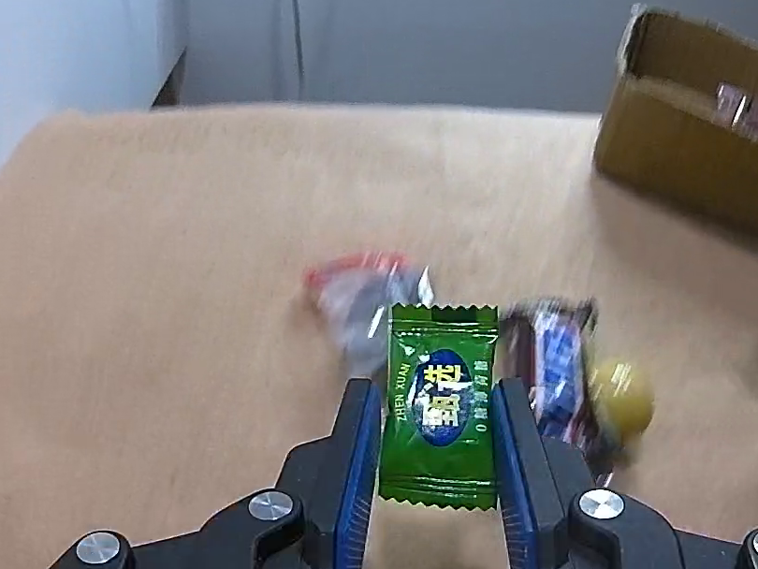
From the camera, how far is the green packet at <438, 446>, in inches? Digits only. 4.3
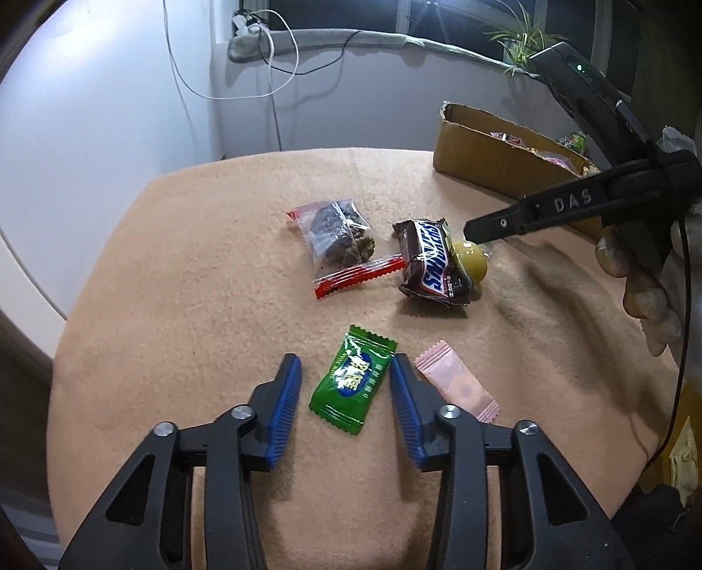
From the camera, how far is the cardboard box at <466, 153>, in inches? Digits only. 9.2
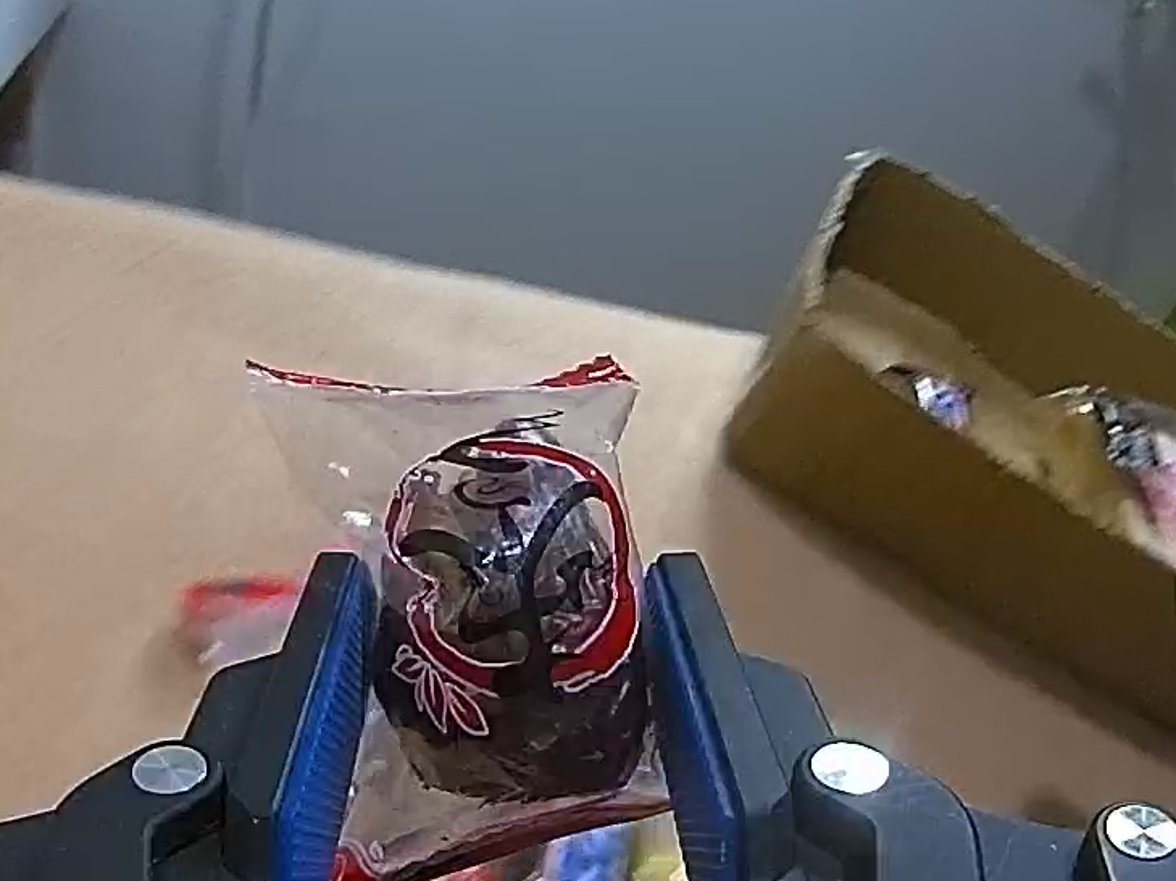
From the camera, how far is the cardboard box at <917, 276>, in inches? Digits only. 16.6
